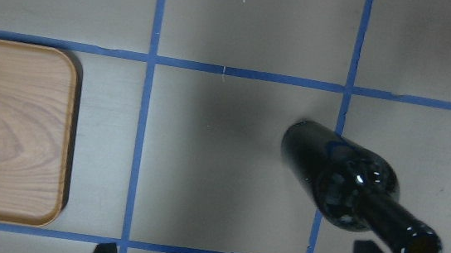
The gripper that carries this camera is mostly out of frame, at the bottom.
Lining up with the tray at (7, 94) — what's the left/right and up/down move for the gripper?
left: 0.24 m; up: 0.05 m
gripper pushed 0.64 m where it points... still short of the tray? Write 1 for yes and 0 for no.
0
